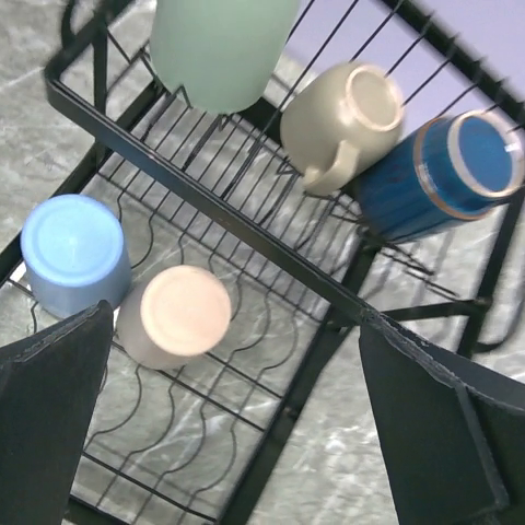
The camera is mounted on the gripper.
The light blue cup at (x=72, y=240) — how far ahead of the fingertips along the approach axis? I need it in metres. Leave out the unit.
0.099

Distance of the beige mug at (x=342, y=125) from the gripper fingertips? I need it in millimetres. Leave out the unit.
142

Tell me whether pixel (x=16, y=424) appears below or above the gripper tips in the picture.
below

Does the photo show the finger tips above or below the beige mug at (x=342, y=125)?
below

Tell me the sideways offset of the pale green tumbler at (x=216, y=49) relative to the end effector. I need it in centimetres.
left: 1.4

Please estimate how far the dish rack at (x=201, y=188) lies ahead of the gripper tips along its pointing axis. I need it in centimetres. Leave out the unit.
7.4

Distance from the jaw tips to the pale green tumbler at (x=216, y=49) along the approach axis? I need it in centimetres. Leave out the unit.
14.0

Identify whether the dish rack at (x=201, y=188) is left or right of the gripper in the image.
left

